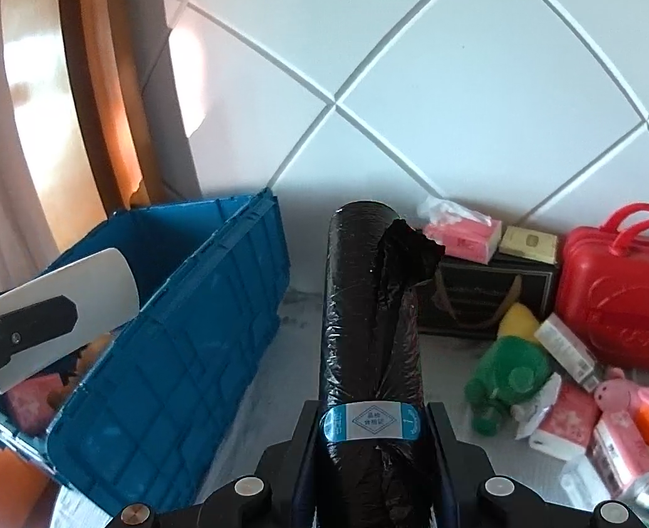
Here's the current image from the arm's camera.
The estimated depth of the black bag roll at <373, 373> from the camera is 100 mm.
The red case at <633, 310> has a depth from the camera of 484 mm.
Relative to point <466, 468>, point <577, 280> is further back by 452 mm.
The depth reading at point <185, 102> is 792 mm.
